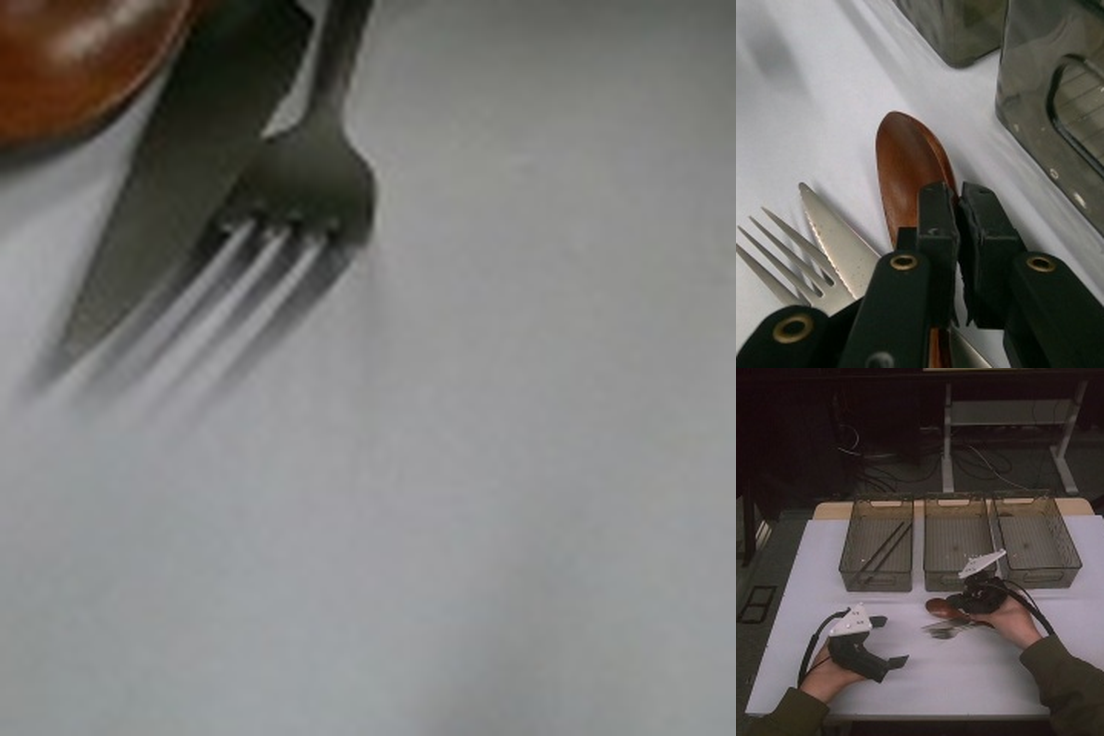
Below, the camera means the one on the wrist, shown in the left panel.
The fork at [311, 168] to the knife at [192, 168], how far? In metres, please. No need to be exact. 0.02
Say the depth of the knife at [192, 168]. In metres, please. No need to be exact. 0.20
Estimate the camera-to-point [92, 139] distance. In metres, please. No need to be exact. 0.21
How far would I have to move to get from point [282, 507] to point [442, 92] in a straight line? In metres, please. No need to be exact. 0.10
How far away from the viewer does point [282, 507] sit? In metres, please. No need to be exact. 0.17
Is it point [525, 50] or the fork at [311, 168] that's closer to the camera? fork at [311, 168]
